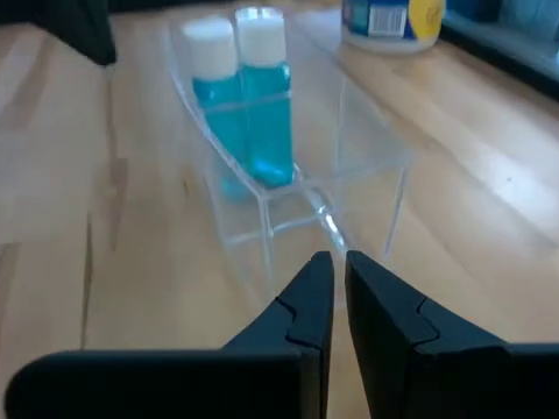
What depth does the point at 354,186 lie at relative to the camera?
23.3 centimetres

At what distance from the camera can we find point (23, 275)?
197mm

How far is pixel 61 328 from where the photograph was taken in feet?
0.57

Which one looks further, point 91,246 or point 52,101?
point 52,101

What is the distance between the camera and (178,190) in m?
0.24

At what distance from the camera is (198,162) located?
26.1cm

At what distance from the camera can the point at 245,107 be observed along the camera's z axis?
0.20m

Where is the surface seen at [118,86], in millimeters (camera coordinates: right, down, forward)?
(-145, -111, 352)

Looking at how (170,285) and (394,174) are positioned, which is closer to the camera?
(170,285)

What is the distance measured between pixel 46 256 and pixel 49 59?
29.0 cm

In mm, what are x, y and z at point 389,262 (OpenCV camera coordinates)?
(56, 27, 189)

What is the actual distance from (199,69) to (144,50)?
281 mm

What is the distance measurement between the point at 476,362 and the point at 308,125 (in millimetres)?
260

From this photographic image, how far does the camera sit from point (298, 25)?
45.9 centimetres

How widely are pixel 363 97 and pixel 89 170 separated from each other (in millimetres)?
216

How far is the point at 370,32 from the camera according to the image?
0.37 metres

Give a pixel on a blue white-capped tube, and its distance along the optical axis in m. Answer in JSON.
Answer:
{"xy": [262, 99], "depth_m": 0.193}
